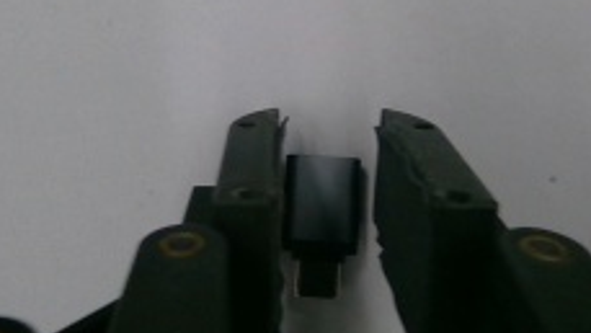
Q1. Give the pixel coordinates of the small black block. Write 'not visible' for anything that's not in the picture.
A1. (x=321, y=205)

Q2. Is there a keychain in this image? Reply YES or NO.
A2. NO

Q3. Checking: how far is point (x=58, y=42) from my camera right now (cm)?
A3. I'd say 11.7 cm.

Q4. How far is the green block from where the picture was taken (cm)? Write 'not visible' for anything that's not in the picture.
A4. not visible

